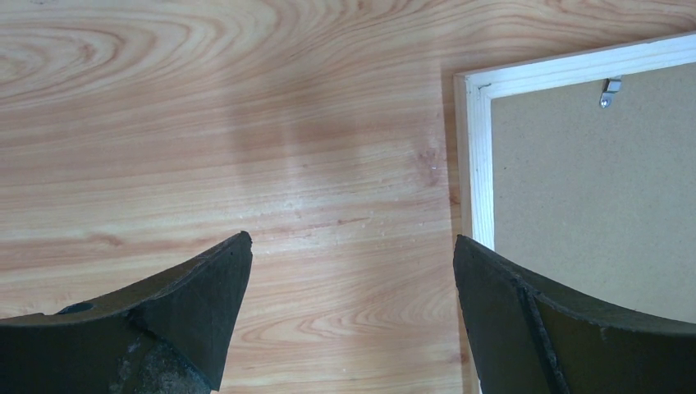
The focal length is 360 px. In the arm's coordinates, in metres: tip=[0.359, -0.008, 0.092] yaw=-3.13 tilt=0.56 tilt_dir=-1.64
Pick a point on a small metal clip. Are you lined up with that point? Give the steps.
Small metal clip: at (612, 85)
Spot straight below the gripper: (345, 185)
Offset right in the image ≈ 0.154 m
Offset up in the image ≈ 0.064 m
Image right, in the arm's axes = (cos(yaw), sin(yaw)) = (cos(-3.13), sin(-3.13)) = (-1.000, -0.012)
Image up, in the arm's axes = (-sin(yaw), cos(yaw)) = (0.012, -1.000)
Move = offset right × image right + offset up × image up = 0.154 × (-1.000, -0.012) + 0.064 × (0.012, -1.000) = (-0.153, -0.066) m
New position = tip + move = (0.359, -0.008) + (-0.153, -0.066) = (0.206, -0.074) m
Length of the move = √((-0.153)² + (-0.066)²) = 0.167 m
Lined up (within 0.02 m)? 0.167 ≥ 0.02, so no
